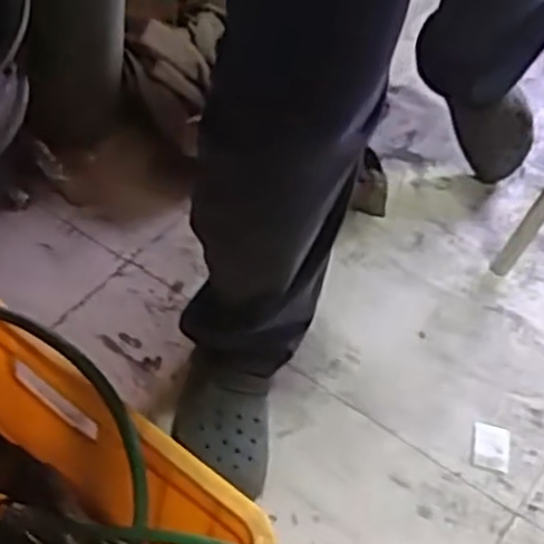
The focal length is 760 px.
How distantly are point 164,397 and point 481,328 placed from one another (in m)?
0.468

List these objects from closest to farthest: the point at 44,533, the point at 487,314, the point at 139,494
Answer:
1. the point at 139,494
2. the point at 44,533
3. the point at 487,314

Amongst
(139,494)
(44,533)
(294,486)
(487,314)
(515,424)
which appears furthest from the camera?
(487,314)

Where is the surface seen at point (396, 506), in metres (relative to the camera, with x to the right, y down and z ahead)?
(0.149, 0.286, 0.935)

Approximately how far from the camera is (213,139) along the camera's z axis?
24.88 inches

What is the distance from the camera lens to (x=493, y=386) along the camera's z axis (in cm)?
109.7

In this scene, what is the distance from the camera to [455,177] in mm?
1379

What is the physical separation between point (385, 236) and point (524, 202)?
240 mm

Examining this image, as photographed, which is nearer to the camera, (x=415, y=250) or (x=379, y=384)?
(x=379, y=384)

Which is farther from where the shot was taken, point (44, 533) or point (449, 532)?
point (449, 532)

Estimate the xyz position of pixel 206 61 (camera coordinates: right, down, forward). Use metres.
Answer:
(-0.115, -0.334, 1.326)

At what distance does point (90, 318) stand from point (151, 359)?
0.108 m

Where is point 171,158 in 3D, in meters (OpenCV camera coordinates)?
(-0.173, -0.184, 1.320)

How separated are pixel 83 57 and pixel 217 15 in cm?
32.1

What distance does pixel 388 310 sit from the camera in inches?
45.71

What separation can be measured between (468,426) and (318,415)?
19.7 cm

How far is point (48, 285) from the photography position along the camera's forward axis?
3.549ft

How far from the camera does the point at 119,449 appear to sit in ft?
2.103

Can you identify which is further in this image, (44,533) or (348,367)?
(348,367)

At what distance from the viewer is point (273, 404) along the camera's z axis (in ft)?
3.263

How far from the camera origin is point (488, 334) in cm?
115.0

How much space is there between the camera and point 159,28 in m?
1.332
